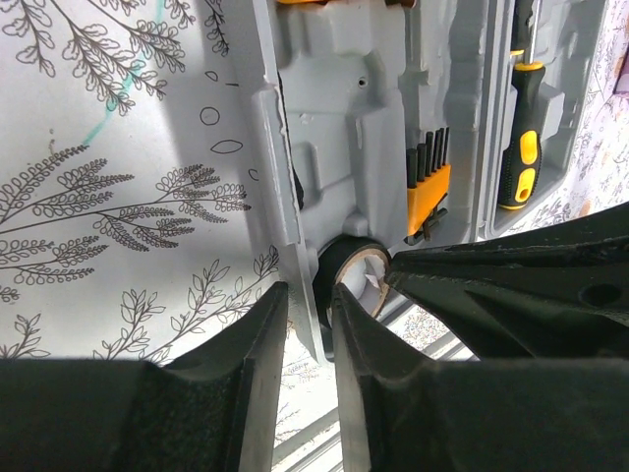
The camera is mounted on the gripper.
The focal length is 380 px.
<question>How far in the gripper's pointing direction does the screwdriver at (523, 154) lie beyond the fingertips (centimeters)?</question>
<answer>Approx. 9.5 centimeters.</answer>
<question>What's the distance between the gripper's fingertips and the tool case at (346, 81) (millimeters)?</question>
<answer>That's about 78 millimeters.</answer>
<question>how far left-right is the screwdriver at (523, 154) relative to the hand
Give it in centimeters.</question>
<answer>It's 12.2 centimeters right.</answer>
